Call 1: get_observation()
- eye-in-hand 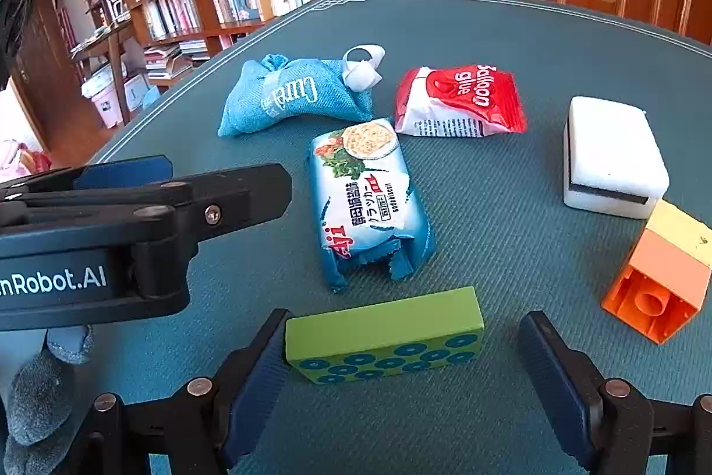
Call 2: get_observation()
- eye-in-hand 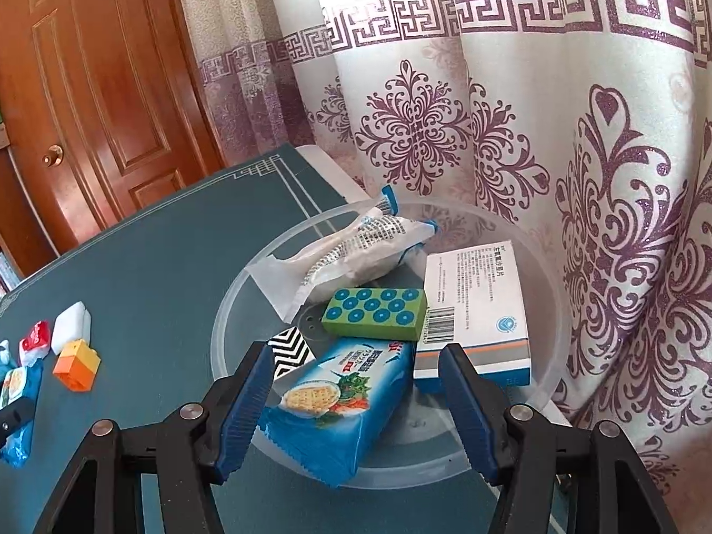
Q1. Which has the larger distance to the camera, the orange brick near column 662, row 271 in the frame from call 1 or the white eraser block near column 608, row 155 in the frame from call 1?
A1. The white eraser block

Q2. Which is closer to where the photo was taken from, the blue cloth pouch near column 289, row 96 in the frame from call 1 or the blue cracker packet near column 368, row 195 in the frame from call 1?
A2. The blue cracker packet

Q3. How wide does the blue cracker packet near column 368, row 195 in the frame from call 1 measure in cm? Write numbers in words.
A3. Four centimetres

